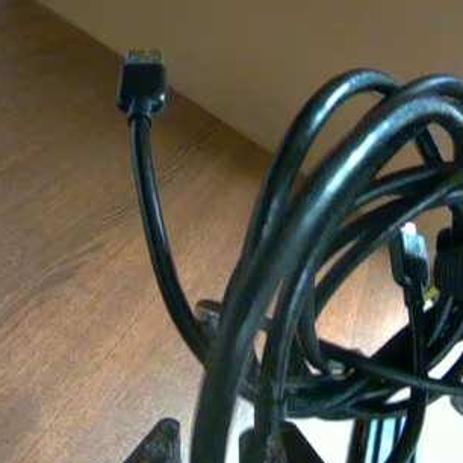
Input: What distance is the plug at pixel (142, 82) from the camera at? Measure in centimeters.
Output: 15.7
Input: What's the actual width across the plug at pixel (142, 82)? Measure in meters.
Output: 0.015
